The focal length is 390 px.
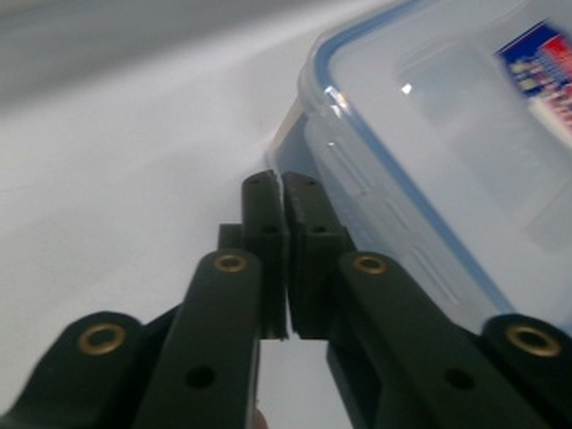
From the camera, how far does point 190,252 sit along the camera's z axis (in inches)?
6.12

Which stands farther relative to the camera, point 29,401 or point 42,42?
point 42,42

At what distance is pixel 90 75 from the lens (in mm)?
168

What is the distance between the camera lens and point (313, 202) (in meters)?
0.100

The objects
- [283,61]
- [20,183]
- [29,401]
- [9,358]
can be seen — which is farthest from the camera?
[283,61]

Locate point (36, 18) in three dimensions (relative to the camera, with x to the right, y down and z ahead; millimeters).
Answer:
(-116, -91, 168)

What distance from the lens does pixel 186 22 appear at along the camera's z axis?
19.6cm

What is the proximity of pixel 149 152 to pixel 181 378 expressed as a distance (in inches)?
5.18

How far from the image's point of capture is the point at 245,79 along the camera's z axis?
0.643 ft

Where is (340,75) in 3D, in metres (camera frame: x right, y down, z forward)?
(0.018, -0.046, 0.129)

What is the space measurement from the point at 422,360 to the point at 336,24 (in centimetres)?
21.9

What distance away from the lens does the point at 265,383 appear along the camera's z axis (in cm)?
14.6

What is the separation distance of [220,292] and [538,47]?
0.165 metres

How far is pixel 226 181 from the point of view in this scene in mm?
172

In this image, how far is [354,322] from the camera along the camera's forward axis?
7.0 centimetres

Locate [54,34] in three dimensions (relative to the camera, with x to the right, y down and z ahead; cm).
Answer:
(-10.7, -8.3, 16.9)

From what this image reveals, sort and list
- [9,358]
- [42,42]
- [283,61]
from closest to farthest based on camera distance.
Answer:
[9,358], [42,42], [283,61]

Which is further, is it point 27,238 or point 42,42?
point 42,42

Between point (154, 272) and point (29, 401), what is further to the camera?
point (154, 272)

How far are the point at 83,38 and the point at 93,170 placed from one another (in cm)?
7.0

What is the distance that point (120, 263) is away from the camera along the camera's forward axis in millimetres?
144

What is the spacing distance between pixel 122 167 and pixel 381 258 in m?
0.120

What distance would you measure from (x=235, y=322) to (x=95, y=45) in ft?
0.554
